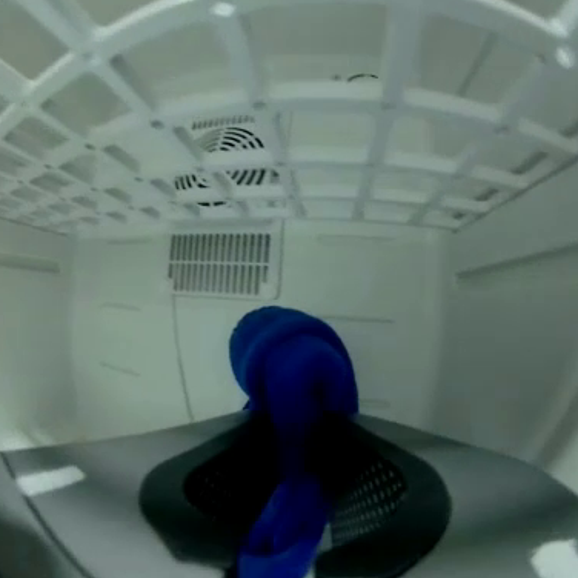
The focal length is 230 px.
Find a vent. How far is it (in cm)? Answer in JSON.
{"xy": [214, 265], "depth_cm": 18.0}
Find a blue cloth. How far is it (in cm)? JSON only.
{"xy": [292, 366], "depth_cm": 9.5}
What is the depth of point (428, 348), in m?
0.155
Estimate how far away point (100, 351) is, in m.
0.186
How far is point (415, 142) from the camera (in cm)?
15.7
